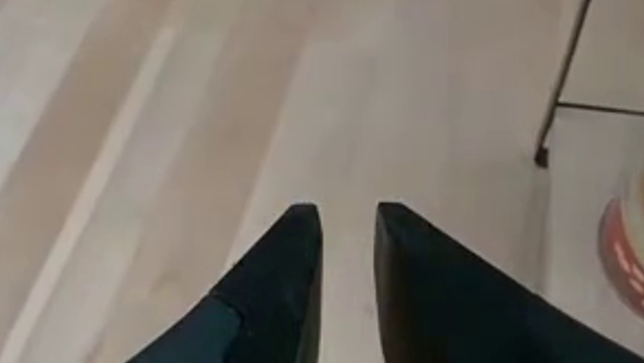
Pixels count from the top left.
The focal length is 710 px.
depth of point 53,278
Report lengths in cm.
36.2
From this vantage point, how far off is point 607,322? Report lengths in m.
0.285
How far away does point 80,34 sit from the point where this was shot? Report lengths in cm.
43.9
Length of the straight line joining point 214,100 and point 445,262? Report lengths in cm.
33.4
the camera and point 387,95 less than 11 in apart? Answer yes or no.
No
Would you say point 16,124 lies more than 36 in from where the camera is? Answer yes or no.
No
